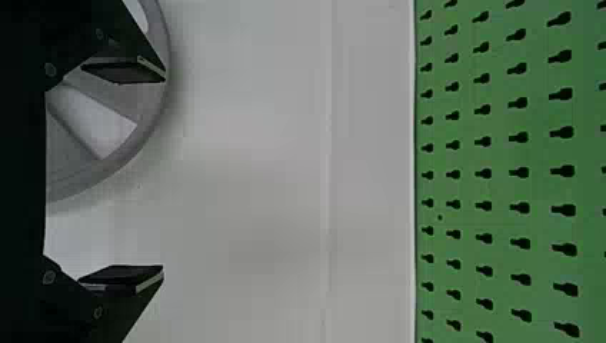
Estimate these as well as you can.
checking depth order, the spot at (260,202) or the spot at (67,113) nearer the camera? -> spot at (67,113)
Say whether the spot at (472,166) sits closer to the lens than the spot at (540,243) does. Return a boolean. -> false
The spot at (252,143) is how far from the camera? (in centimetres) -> 40.6
